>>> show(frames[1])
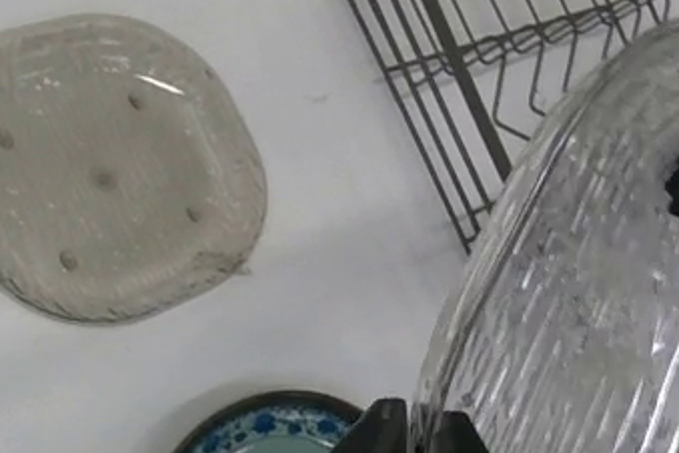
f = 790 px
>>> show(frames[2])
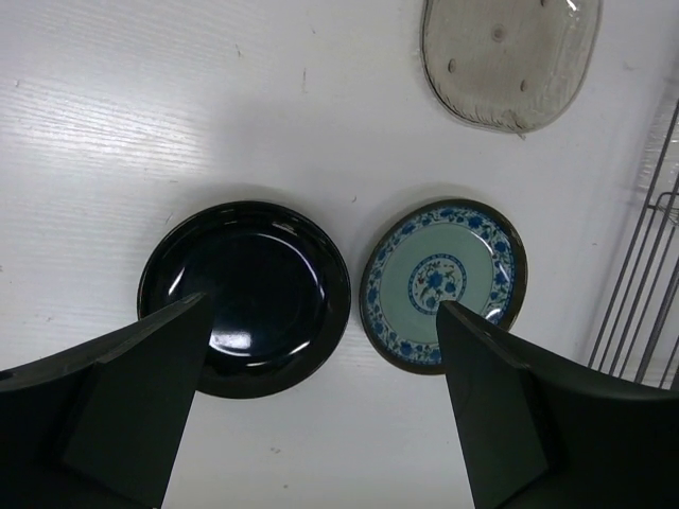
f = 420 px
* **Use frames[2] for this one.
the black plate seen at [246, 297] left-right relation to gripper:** Left
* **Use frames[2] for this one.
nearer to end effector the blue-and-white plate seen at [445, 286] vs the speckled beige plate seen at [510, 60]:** The blue-and-white plate
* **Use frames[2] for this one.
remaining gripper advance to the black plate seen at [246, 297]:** 0.090 meters
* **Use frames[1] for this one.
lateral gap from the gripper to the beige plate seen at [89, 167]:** 0.171 meters left
